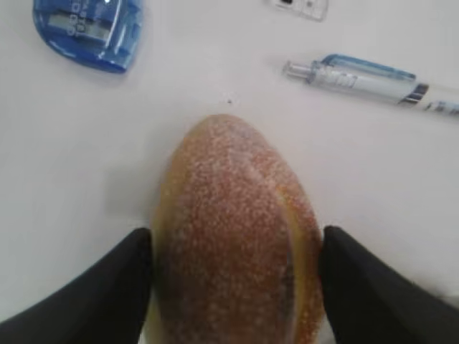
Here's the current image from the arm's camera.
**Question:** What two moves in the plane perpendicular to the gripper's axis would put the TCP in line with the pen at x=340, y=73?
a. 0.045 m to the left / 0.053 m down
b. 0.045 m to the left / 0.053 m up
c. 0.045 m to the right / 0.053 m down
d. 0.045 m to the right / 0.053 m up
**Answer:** d

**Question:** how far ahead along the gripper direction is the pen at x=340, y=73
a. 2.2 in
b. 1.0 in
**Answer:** a

